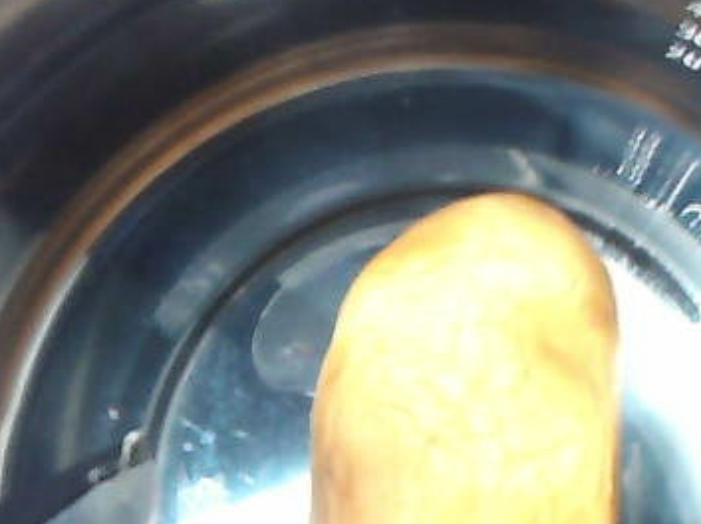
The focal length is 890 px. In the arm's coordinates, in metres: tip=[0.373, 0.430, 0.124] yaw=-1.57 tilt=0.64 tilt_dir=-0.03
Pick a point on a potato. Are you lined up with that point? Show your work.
Potato: at (467, 409)
Spot straight below the gripper: (471, 459)
Error right in the image: about -0.001 m
Error up in the image: about 0.006 m
Image right, in the arm's axes = (cos(yaw), sin(yaw)) = (cos(-1.57), sin(-1.57)) = (0.001, -1.000)
Image up, in the arm's axes = (-sin(yaw), cos(yaw)) = (1.000, 0.001)
Move = error right * image right + error up * image up = -0.001 * (0.001, -1.000) + 0.006 * (1.000, 0.001) = (0.006, 0.001) m
New position = tip + move = (0.373, 0.430) + (0.006, 0.001) = (0.379, 0.431) m
Length of the move = sqrt(0.006^2 + 0.001^2) = 0.006 m
Lined up (within 0.02 m)? 0.006 < 0.02, so yes
